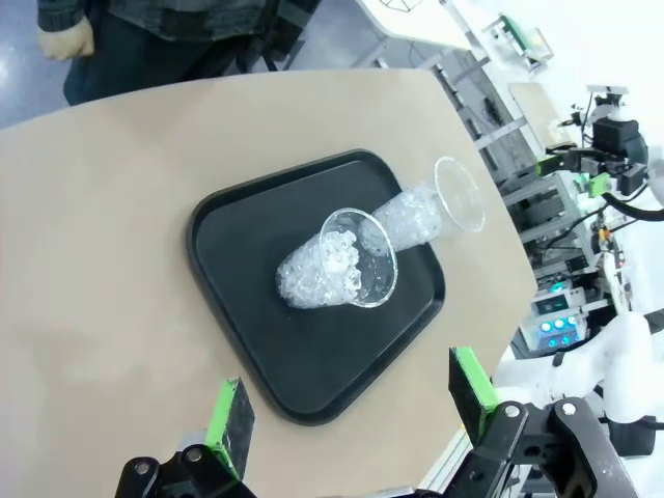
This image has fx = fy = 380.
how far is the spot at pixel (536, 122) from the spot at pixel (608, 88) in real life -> 1.74 m
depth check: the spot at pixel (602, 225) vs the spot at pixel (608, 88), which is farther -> the spot at pixel (602, 225)
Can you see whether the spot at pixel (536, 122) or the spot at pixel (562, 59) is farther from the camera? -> the spot at pixel (562, 59)
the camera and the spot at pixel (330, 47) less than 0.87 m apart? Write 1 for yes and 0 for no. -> 0
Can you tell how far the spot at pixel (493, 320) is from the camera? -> 0.64 m
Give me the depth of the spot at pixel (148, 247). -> 0.32 m
